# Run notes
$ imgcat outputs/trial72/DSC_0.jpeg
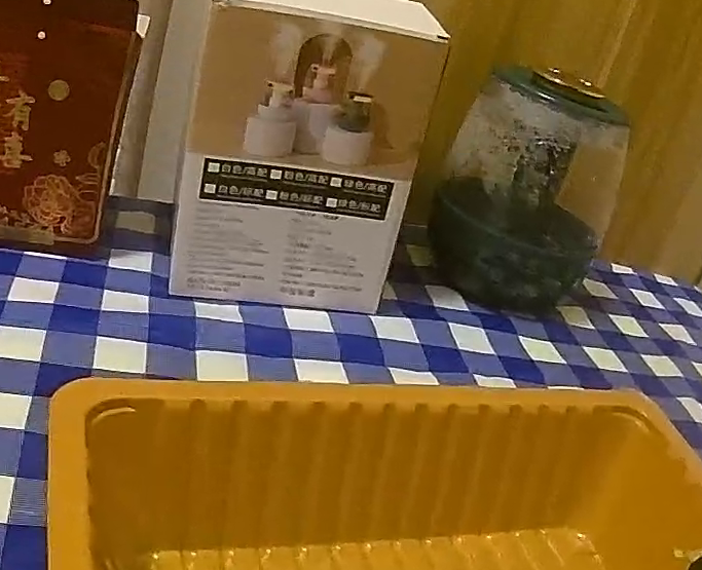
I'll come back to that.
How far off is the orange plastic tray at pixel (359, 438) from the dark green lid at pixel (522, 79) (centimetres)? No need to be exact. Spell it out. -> thirty-one centimetres
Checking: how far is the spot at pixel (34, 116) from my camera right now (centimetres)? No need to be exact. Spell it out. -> forty-one centimetres
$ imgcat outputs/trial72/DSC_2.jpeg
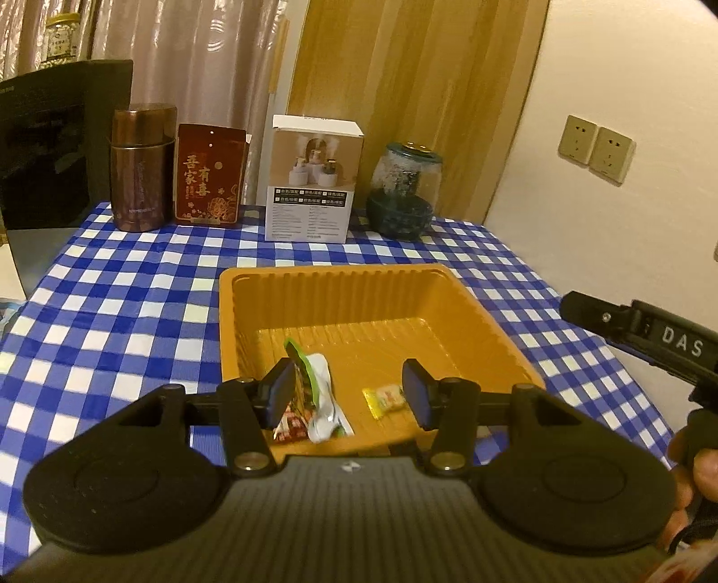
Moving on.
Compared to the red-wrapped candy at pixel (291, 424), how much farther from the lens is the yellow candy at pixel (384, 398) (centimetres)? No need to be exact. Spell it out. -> five centimetres
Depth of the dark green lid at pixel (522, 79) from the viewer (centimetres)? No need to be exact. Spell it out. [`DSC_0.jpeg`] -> fifty centimetres
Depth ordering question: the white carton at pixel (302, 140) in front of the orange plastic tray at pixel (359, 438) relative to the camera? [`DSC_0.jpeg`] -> no
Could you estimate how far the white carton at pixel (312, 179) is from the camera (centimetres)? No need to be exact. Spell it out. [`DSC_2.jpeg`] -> forty-eight centimetres
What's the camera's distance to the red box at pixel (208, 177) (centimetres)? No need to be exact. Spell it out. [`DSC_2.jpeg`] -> forty-six centimetres
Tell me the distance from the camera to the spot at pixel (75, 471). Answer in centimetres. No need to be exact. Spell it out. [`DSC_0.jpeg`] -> twenty-three centimetres
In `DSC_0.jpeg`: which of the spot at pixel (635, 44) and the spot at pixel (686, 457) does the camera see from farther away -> the spot at pixel (635, 44)
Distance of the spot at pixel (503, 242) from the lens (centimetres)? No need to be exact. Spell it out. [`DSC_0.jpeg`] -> fifty-two centimetres
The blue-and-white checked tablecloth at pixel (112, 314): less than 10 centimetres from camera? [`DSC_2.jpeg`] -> no
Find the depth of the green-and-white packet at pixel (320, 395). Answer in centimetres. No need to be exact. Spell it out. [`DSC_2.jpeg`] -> twenty-seven centimetres
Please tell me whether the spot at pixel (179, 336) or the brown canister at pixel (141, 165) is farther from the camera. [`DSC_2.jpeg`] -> the brown canister at pixel (141, 165)
